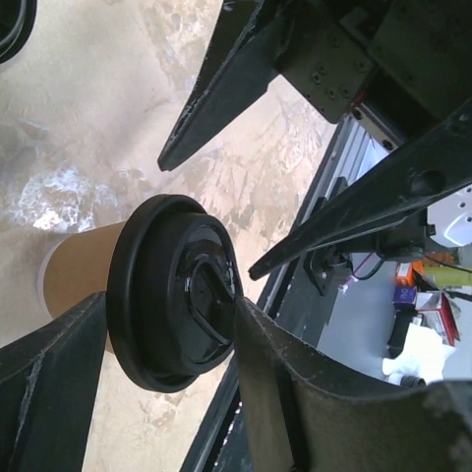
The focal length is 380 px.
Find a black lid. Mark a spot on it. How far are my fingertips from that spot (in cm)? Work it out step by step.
Where the fingertips would meet: pixel (168, 302), depth ≈ 14.8 cm
Black lid: pixel (174, 290), depth ≈ 14.8 cm
Ahead = object depth − fingertip depth = 14.8 − 14.8 = 0.0 cm
Right of the fingertips ≈ 0.2 cm
Down from the fingertips ≈ -0.5 cm
Total distance = √(ahead² + right² + down²) = √(0.0² + 0.2² + (-0.5)²) = 0.5 cm
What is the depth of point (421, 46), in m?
0.122
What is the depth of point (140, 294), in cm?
14.7
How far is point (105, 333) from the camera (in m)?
0.140
